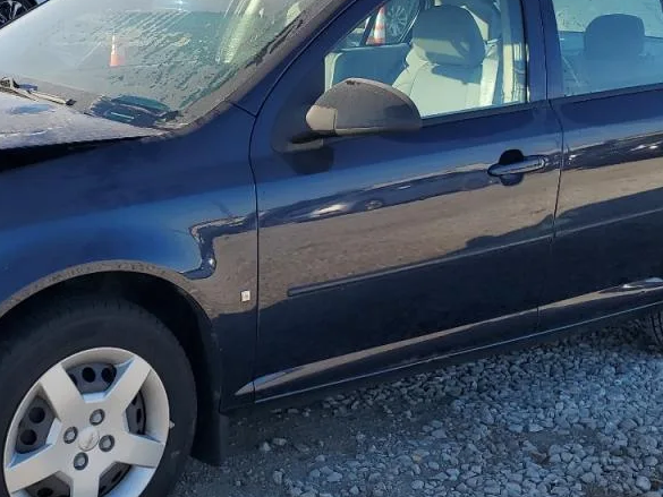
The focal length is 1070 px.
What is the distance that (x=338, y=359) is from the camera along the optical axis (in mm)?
3289

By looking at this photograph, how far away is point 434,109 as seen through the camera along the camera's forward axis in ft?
11.5

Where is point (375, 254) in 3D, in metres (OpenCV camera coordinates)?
(0.13, 0.02, 3.26)

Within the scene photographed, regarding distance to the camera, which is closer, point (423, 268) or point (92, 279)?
point (92, 279)

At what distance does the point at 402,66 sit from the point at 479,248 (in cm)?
64

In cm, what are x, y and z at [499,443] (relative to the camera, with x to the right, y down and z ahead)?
(58, 68, 382)

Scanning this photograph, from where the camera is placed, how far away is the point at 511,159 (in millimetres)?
3611

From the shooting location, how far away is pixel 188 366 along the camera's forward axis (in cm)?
289

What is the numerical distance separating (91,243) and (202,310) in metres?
0.42

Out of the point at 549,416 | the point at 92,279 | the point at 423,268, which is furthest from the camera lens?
the point at 549,416

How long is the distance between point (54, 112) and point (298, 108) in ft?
2.30

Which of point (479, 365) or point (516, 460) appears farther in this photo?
point (479, 365)

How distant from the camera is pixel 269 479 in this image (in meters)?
3.39

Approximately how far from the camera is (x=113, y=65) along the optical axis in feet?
11.0

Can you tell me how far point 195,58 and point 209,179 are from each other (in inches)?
21.9

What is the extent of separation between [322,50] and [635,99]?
1469mm

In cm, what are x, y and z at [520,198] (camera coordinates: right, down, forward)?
(62, -16, 365)

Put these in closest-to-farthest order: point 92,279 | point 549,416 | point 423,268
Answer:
1. point 92,279
2. point 423,268
3. point 549,416

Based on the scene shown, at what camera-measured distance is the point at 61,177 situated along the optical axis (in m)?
2.65

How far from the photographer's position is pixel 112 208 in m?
2.68

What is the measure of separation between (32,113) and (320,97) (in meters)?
0.82

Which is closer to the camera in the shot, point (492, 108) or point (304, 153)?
point (304, 153)

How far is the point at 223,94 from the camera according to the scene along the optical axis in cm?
304
